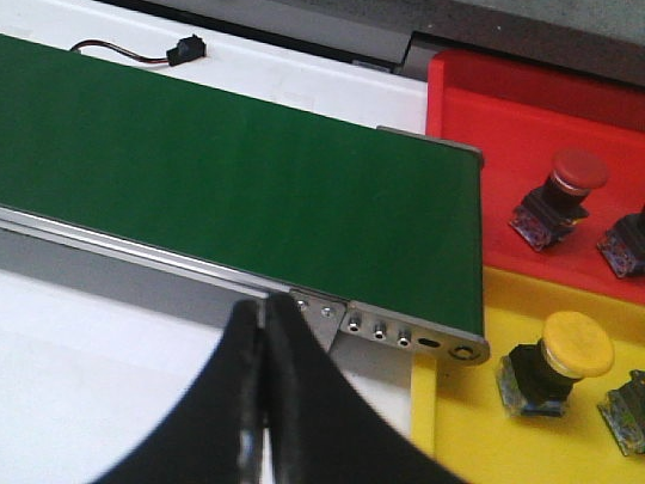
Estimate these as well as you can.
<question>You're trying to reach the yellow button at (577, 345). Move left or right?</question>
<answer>right</answer>
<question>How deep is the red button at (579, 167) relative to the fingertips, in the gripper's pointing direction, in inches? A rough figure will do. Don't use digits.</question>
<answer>twelve inches</answer>
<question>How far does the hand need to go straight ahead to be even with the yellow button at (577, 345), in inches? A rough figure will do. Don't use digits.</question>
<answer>seven inches</answer>
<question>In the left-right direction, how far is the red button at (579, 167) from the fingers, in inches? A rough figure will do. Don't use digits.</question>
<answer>right nine inches</answer>
